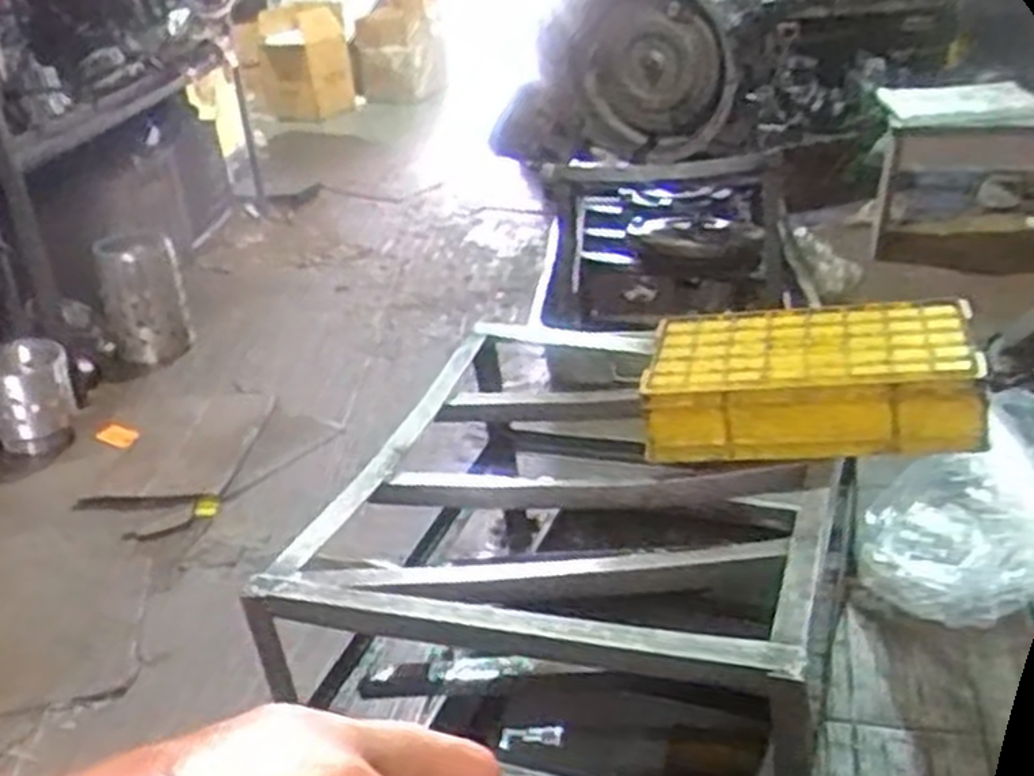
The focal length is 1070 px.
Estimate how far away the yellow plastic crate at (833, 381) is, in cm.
123.1
